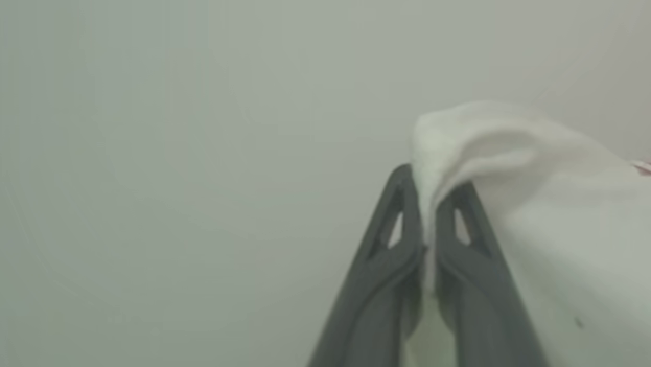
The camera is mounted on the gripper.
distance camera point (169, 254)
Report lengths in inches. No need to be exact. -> roughly 16 inches
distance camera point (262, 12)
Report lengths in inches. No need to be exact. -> roughly 14 inches
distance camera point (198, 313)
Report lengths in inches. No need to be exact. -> roughly 17 inches
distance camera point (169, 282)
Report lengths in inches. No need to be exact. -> roughly 17 inches
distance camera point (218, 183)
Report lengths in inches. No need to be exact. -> roughly 16 inches
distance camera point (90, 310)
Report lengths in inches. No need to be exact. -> roughly 17 inches
